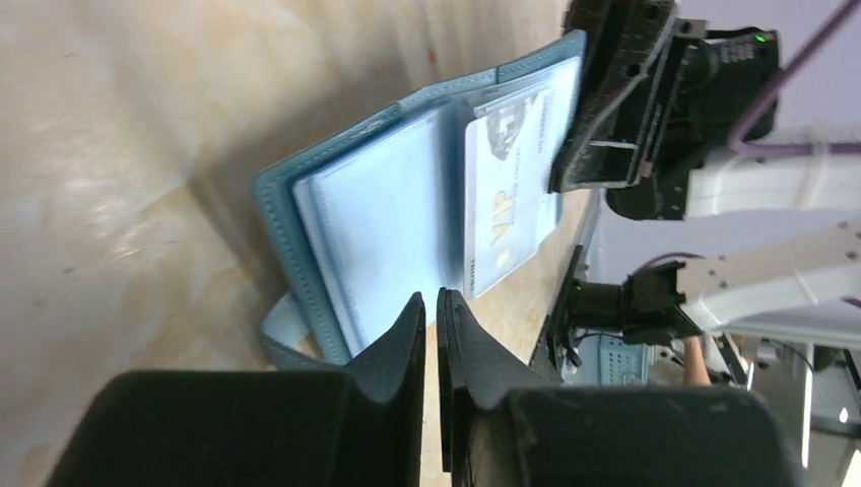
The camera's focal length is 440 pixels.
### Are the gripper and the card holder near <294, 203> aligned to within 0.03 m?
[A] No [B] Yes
[A] No

